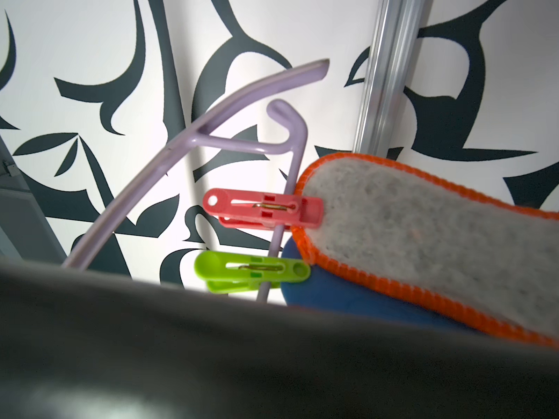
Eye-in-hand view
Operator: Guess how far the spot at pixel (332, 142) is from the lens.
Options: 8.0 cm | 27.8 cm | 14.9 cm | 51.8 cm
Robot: 27.8 cm
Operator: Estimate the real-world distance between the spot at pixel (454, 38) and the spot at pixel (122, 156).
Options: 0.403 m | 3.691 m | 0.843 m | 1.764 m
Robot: 0.403 m
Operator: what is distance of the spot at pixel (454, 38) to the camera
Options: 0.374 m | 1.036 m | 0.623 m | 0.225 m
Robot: 0.225 m
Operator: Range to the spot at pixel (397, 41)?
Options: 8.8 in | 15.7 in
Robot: 8.8 in
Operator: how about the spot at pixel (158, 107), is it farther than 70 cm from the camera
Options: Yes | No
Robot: No
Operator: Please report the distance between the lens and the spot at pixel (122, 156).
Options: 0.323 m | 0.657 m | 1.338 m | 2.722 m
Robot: 0.323 m
